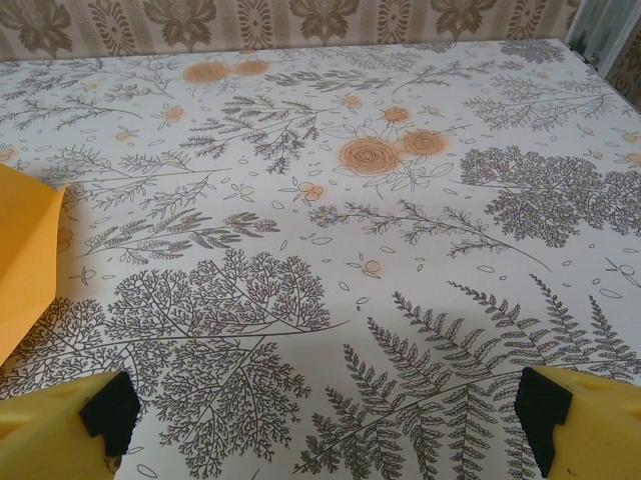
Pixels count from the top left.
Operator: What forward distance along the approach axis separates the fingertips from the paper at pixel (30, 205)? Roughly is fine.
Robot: Roughly 14 centimetres.
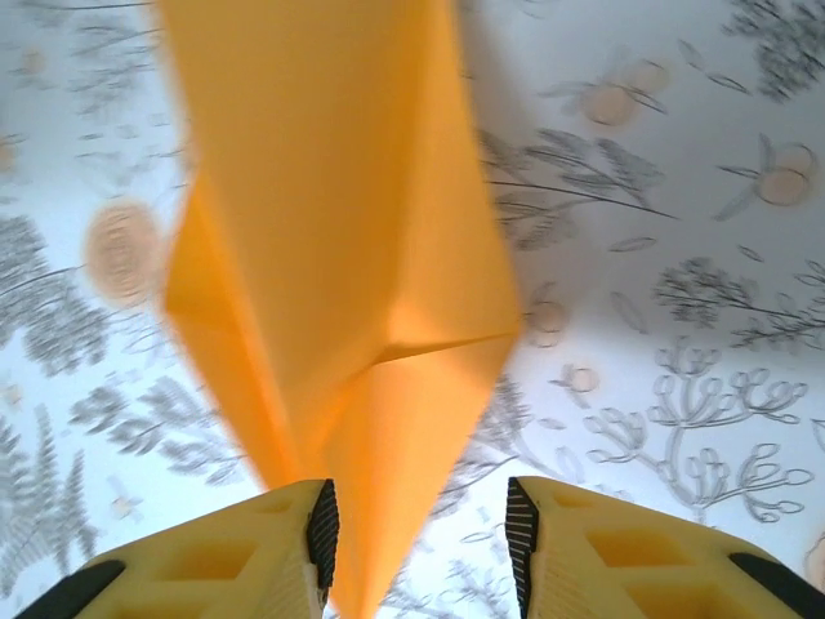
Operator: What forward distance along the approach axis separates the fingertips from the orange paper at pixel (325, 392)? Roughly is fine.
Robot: Roughly 5 centimetres.
